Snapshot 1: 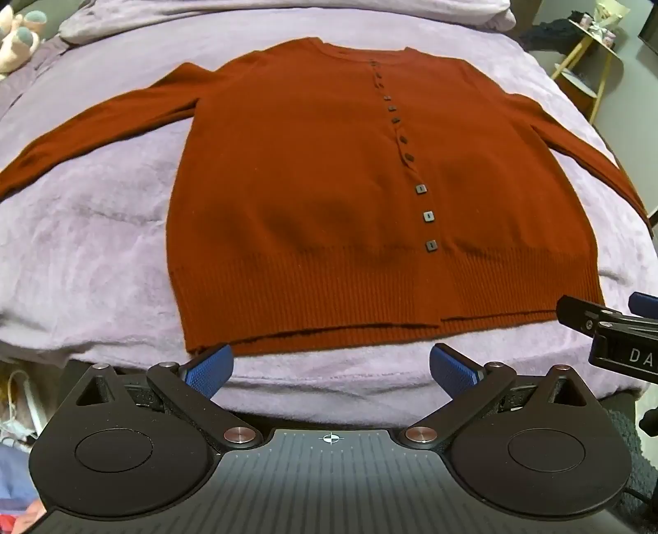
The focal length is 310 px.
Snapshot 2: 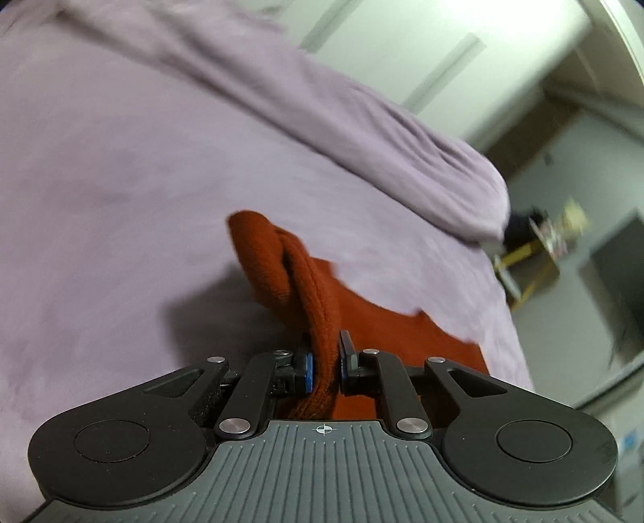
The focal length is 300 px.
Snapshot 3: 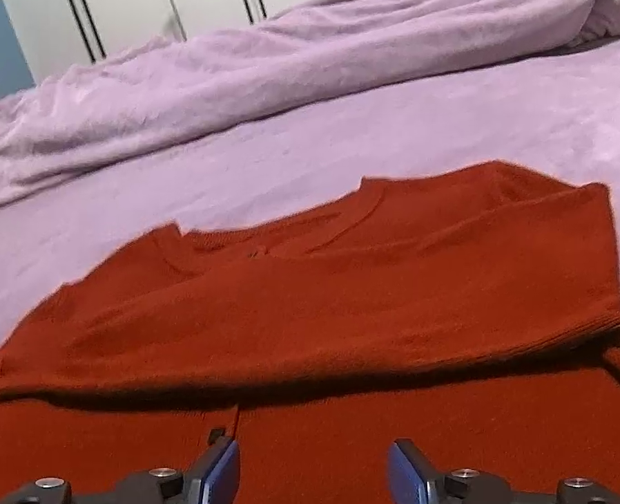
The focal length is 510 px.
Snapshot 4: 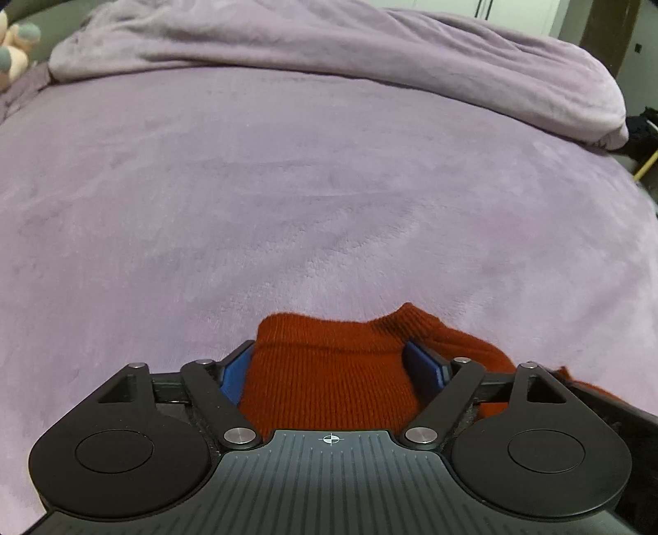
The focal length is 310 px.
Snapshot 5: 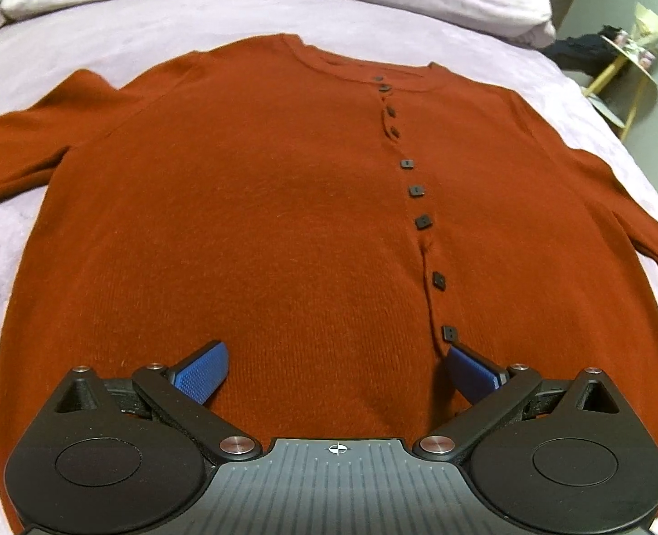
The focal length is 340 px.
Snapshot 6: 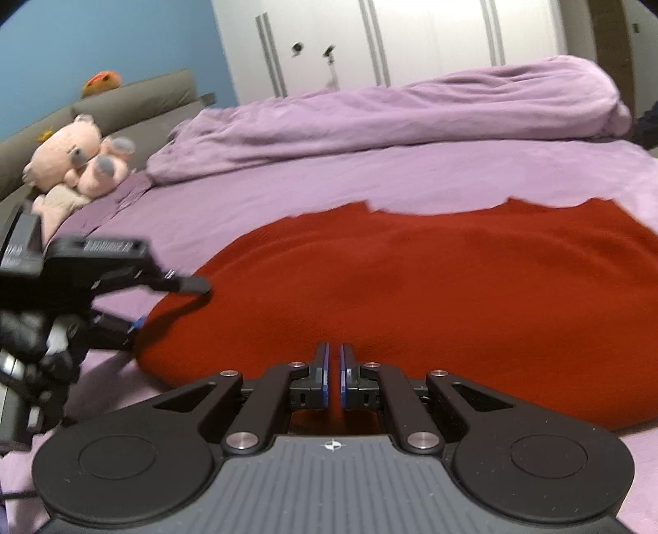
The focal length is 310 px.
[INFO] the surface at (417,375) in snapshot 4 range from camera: 11.6 cm
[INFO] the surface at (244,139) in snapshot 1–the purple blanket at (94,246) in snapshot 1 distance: 19.4 cm
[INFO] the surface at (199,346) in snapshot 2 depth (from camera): 22.4 cm
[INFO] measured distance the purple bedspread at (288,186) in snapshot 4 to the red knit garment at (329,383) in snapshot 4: 16.0 cm
